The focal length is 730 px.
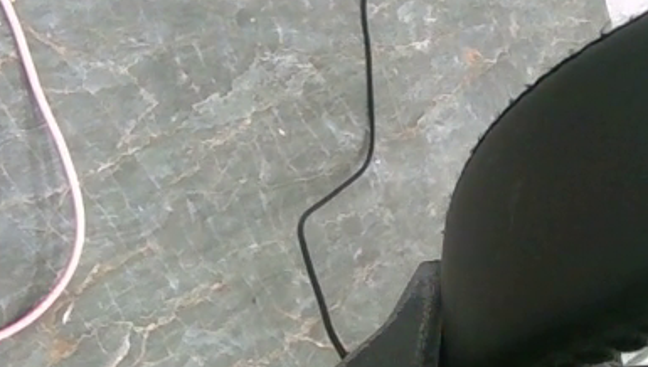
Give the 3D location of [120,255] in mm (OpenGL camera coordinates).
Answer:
(-104, -38, -413)

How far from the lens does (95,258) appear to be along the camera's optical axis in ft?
1.33

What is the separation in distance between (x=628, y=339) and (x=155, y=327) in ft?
1.23

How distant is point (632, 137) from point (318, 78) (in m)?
0.45

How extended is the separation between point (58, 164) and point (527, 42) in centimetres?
43.4

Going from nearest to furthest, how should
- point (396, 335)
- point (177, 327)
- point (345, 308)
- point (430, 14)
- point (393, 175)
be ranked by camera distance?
point (396, 335)
point (177, 327)
point (345, 308)
point (393, 175)
point (430, 14)

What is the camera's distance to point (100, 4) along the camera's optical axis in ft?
1.42

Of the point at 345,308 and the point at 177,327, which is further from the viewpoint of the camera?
the point at 345,308

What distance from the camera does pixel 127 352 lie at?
0.41 m

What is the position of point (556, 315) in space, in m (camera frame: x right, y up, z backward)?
(0.023, -0.013, -0.070)

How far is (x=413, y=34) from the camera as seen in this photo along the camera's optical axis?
1.890ft

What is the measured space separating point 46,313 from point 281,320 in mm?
132

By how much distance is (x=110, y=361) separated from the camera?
400 millimetres

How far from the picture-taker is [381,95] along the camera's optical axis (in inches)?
21.42

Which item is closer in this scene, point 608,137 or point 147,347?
point 608,137

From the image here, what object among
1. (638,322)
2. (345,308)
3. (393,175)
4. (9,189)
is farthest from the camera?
(393,175)

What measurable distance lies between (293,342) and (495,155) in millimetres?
392

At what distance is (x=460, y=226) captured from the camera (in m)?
0.09

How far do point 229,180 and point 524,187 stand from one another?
1.276ft

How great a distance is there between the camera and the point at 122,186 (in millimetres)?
421

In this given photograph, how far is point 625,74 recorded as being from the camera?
2.78 inches

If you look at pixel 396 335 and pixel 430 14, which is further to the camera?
pixel 430 14

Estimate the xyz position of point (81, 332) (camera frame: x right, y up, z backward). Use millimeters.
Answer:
(-117, -74, -395)
